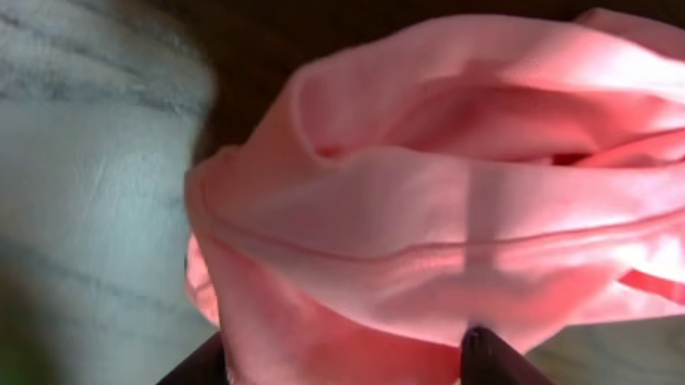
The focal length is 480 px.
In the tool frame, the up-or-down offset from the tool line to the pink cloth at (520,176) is 1.7 cm up.
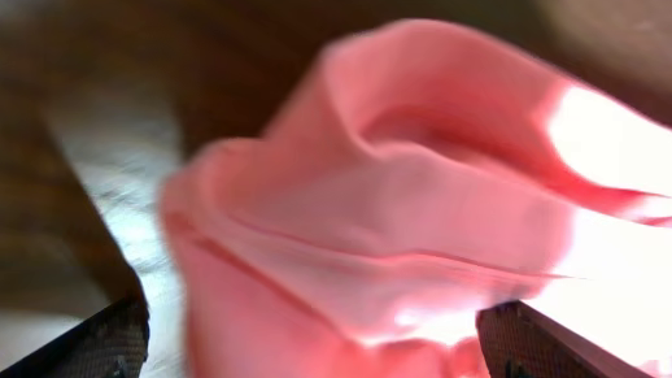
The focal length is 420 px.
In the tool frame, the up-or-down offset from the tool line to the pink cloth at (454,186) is 2.8 cm up.
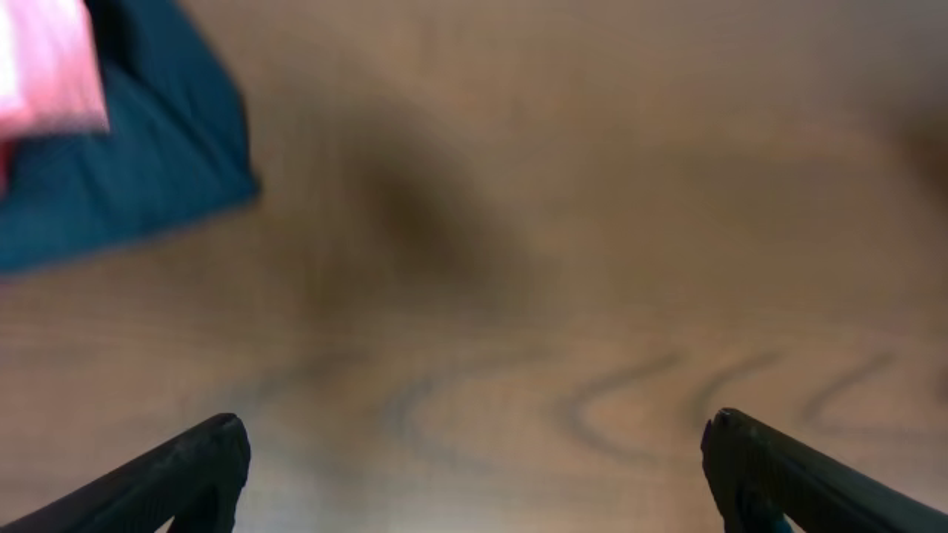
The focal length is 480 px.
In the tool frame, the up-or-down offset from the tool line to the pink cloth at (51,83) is 5.3 cm up.
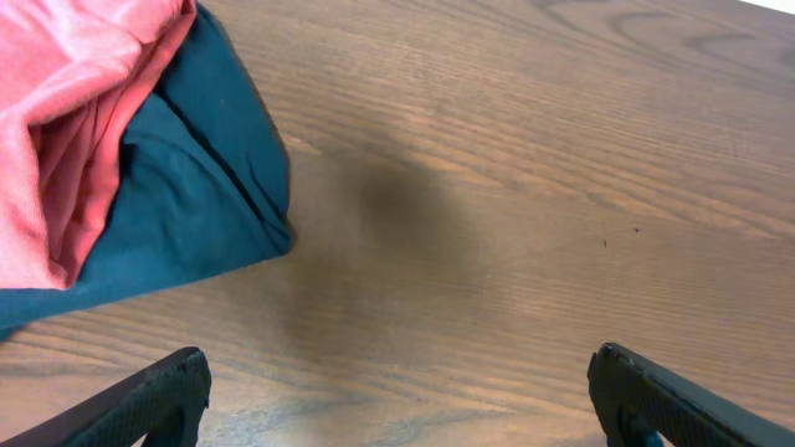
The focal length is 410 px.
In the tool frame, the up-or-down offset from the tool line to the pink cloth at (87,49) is 6.2 cm up.
